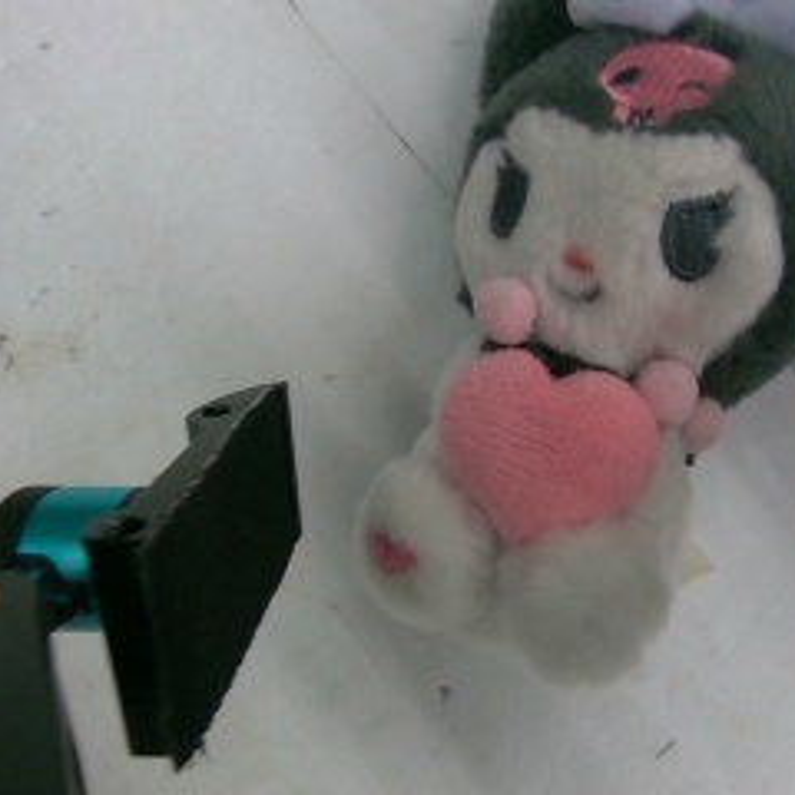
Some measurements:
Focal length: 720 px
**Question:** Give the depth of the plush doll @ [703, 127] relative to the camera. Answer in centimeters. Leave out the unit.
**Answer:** 9.4

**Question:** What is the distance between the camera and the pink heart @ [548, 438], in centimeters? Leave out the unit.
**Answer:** 9.2

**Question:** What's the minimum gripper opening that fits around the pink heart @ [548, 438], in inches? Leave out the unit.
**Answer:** 1.0

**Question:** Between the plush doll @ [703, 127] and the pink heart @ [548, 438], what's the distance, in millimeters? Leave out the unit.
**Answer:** 45

